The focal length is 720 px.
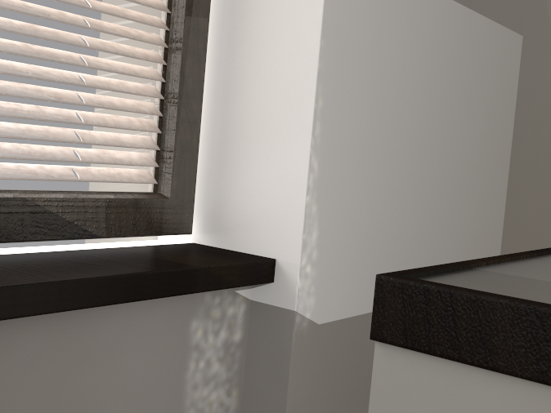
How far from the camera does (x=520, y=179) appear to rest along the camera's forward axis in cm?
238

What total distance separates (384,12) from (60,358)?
98 centimetres

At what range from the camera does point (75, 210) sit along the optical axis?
1296 millimetres

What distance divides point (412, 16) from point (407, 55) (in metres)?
0.09

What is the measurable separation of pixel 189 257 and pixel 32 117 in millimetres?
383

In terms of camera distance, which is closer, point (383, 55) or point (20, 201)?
point (20, 201)

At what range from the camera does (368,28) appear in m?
1.52

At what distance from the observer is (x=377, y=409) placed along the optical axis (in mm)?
590

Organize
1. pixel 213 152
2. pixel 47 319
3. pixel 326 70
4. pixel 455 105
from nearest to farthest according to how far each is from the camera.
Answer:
pixel 47 319 < pixel 326 70 < pixel 213 152 < pixel 455 105

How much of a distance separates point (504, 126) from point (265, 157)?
1041 millimetres

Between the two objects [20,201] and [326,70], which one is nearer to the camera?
[20,201]

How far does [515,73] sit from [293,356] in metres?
1.27

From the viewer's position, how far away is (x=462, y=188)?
79.1 inches

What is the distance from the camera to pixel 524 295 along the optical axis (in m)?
0.58

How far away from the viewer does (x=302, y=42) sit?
4.63ft

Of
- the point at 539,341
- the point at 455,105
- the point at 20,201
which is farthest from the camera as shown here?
the point at 455,105

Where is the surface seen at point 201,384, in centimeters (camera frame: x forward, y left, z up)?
(139, 14, -34)

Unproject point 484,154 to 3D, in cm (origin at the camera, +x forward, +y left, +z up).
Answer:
(211, -60, 15)

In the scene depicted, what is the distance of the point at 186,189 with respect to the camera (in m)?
1.52

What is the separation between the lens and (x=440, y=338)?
553mm

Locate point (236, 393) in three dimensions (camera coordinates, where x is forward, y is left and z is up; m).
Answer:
(1.49, 0.08, -0.38)

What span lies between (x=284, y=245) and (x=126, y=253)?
0.31 m
